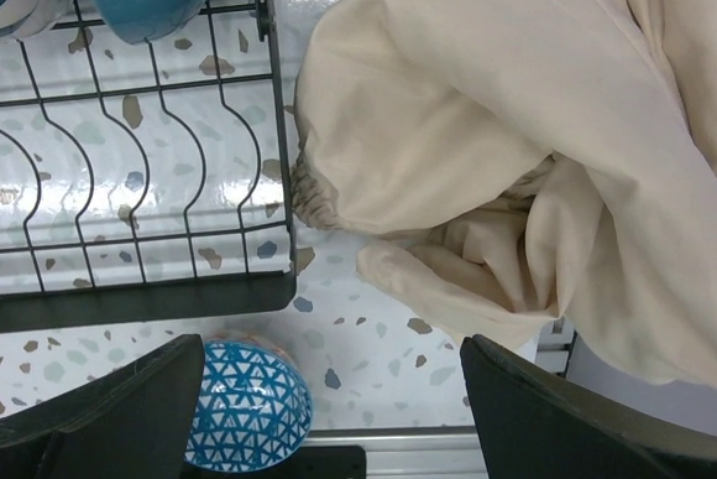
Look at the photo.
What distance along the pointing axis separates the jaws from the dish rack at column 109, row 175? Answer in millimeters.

about 179 millimeters

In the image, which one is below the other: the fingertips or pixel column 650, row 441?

pixel column 650, row 441

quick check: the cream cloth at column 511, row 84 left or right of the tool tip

right

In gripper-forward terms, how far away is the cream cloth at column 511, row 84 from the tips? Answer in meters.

about 0.103 meters

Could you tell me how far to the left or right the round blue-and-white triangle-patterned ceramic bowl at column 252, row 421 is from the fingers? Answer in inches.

2.6 inches to the left

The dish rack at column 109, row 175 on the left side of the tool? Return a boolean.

true

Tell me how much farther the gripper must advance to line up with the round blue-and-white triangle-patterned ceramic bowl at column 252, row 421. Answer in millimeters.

about 82 millimeters

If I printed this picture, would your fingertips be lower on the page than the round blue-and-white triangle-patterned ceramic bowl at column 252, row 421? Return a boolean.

false

